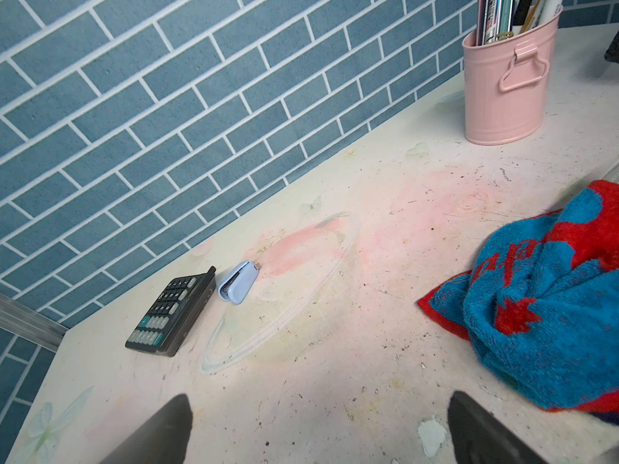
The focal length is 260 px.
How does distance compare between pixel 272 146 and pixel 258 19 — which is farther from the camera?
pixel 272 146

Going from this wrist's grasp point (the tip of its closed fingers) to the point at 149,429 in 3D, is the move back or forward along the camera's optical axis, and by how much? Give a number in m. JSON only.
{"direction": "back", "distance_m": 0.018}

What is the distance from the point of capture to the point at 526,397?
0.156 m

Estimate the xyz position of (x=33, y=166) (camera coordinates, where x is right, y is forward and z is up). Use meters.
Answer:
(-0.429, 0.429, 0.095)

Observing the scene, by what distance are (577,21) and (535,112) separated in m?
0.419

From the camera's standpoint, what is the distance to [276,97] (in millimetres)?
497

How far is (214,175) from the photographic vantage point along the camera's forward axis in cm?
51.8

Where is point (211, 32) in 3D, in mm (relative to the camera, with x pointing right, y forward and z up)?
(-151, 427, 287)

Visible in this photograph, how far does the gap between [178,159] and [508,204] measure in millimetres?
505

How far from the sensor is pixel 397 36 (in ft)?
1.727

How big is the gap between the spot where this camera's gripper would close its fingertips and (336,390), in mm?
146

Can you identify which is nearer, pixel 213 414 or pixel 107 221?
pixel 213 414

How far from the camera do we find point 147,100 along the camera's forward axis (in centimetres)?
43.5

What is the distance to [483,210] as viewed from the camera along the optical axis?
282mm

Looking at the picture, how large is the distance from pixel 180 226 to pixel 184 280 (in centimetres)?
16.3

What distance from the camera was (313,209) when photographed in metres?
0.431

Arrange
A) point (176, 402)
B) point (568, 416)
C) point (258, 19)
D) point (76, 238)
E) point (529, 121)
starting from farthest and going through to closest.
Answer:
point (76, 238) → point (258, 19) → point (529, 121) → point (568, 416) → point (176, 402)

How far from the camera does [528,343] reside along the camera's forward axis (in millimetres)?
151

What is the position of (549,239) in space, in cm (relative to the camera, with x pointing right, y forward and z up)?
(18.2, 19.0, -0.6)

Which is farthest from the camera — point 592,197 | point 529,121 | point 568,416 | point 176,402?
point 529,121

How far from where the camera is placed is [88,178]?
45.6cm

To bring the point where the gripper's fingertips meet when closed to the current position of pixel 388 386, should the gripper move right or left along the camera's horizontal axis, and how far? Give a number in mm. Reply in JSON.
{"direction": "right", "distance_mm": 61}

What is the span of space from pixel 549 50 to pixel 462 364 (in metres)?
0.327

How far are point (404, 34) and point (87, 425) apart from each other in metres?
0.773

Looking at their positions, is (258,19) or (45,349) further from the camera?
(45,349)

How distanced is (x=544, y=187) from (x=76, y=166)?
2.149 feet

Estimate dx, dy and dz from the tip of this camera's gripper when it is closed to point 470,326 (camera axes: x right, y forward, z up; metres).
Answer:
(0.112, 0.087, -0.008)
